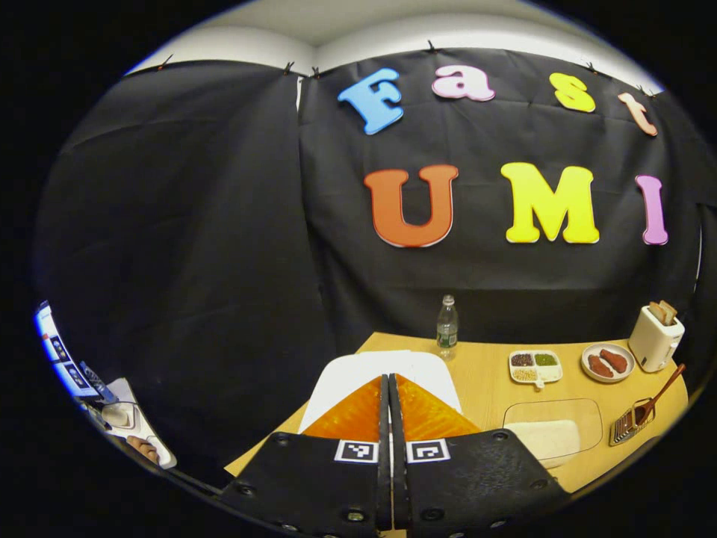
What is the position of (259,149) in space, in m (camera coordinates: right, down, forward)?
(-0.362, -0.463, 0.683)

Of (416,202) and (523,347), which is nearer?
(523,347)

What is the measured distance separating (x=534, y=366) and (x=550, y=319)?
0.247m

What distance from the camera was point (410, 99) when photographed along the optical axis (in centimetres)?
62.4

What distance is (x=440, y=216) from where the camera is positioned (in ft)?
2.239

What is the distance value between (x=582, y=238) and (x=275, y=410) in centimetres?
130.7

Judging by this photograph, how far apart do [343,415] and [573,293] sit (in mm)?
798

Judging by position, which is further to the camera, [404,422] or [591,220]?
[591,220]

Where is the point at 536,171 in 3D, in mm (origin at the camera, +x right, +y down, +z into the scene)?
(511, -338, 502)

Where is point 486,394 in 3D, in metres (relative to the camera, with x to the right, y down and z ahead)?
(0.270, 0.320, 0.401)

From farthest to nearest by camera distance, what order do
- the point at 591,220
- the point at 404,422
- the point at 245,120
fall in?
the point at 245,120 → the point at 591,220 → the point at 404,422

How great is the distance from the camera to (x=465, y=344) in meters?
0.624

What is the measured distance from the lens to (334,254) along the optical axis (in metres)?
0.863

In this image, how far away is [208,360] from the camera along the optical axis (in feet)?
2.027

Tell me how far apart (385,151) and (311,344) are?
0.861 metres

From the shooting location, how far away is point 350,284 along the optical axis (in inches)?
33.42

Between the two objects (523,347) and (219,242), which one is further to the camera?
(219,242)

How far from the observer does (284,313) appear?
82.4cm

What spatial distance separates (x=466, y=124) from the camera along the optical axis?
1.891 feet

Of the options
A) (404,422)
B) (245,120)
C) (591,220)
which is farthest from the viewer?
(245,120)

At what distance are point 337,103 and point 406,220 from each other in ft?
2.025

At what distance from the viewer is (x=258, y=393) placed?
0.732 metres

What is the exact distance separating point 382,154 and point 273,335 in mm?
805
